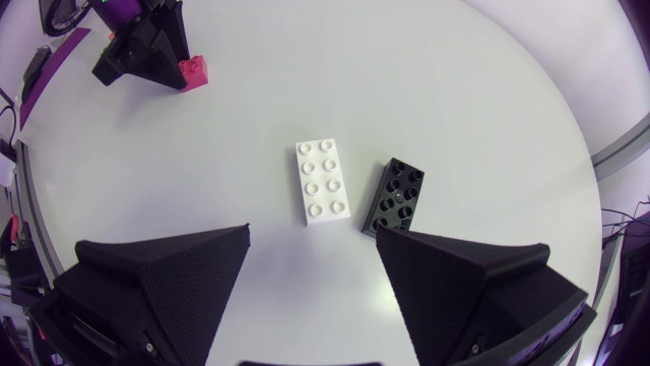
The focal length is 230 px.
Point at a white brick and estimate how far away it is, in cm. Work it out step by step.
Pixel: (325, 182)
Edges: (315, 140), (329, 219)
Span in pixels = sqrt((329 - 315)**2 + (219 - 140)**2) = 80 px
Physical span ~ 6.2 cm
Distance from the camera = focal length * physical span / span in pixels = 230 * 6.2 / 80 = 17.8 cm
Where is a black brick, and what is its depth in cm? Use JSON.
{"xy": [399, 196], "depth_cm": 16.7}
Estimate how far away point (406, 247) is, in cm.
8.6
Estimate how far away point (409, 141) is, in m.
0.208
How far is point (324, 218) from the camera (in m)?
0.159
